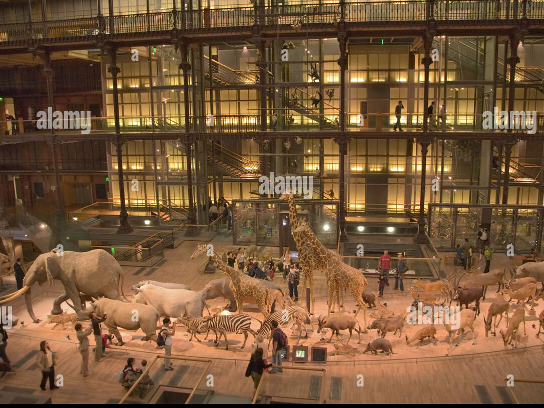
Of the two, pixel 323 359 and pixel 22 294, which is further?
pixel 22 294

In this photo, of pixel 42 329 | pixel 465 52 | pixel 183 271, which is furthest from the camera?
pixel 465 52

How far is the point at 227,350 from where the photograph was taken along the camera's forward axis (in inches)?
539

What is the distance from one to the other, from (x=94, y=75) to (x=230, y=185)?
36.1 feet

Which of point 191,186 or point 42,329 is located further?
point 191,186

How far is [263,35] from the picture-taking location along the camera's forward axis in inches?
910

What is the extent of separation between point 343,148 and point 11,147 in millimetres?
22173

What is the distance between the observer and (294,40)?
25.3 m

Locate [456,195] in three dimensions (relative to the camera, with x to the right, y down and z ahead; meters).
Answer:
(9.35, -0.40, 26.02)

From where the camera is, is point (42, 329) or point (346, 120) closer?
point (42, 329)

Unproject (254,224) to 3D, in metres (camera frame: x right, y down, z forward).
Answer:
(-0.75, 0.87, 22.49)

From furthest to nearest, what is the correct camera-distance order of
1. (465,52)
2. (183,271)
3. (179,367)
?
(465,52) > (183,271) > (179,367)

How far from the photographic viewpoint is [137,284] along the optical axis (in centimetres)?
1647

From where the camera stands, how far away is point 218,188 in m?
29.8

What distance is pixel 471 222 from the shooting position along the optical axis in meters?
21.2

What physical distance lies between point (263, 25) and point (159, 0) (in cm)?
805

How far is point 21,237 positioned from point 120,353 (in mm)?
14359

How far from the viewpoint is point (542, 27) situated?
21.3 meters

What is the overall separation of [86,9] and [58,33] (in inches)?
112

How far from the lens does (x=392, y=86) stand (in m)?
26.3

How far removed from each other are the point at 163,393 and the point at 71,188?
2539cm

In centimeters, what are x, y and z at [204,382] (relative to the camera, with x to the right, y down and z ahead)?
(-151, 399, 1161)

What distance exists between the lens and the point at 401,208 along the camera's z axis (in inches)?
1062
